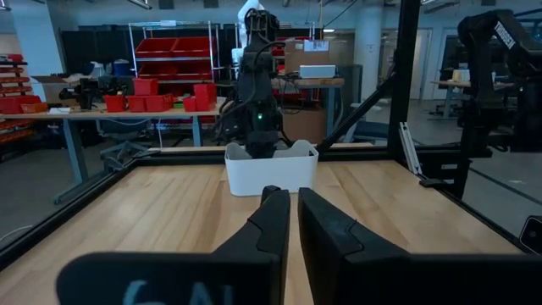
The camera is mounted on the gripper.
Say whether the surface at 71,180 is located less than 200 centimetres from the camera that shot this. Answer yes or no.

No

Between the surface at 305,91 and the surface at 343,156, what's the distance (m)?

Approximately 2.097 metres

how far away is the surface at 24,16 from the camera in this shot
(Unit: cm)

Approximately 411.7 centimetres

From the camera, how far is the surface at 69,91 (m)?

Approximately 2.675 metres

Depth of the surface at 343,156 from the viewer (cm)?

Approximately 78.2 centimetres

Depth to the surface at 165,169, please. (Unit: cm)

Approximately 73.1 centimetres

